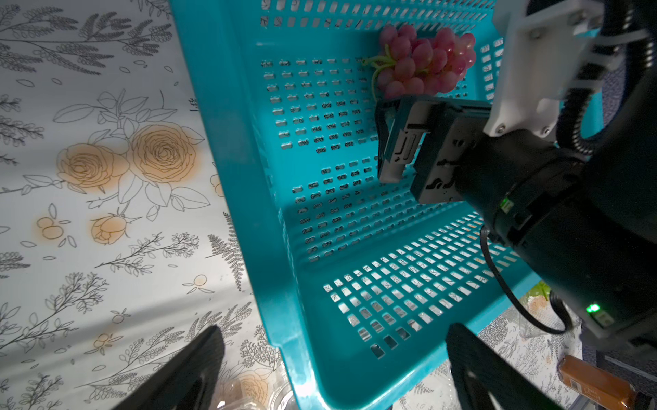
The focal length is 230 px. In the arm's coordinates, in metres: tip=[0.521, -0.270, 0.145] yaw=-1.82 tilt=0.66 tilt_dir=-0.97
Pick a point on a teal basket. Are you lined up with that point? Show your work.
Teal basket: pixel (366, 265)
Spot straight below the gripper: (307, 308)
Error right in the picture ~ 0.081 m
Error up in the picture ~ -0.002 m
Picture right, in the arm's axes = (cos(yaw), sin(yaw)) = (cos(-1.82), sin(-1.82)) = (-0.247, -0.969)
Picture up, in the arm's axes = (-sin(yaw), cos(yaw)) = (0.969, -0.247)
Move = error right * picture right + error up * picture up = 0.081 * (-0.247, -0.969) + (-0.002) * (0.969, -0.247) = (-0.022, -0.078) m
Target = tip + move = (0.521, -0.270) + (-0.022, -0.078) = (0.499, -0.348) m
Length of the move = sqrt((-0.022)**2 + (-0.078)**2) = 0.081 m
Lined up (within 0.02 m)? 0.081 >= 0.02, so no
